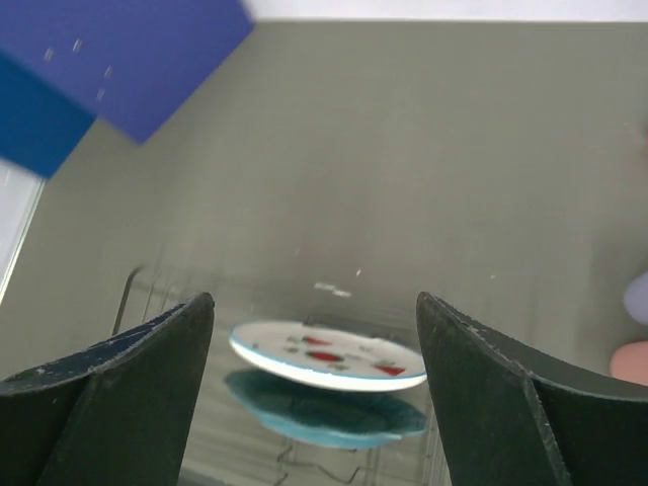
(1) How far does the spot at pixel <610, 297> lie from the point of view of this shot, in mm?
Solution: 457
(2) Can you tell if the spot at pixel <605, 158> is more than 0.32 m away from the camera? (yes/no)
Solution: yes
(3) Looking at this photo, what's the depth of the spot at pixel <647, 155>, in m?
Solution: 0.483
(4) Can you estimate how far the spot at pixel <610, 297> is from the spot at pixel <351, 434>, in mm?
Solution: 358
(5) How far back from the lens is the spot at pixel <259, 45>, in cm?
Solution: 66.0
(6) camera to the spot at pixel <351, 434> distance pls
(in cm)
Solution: 30.4
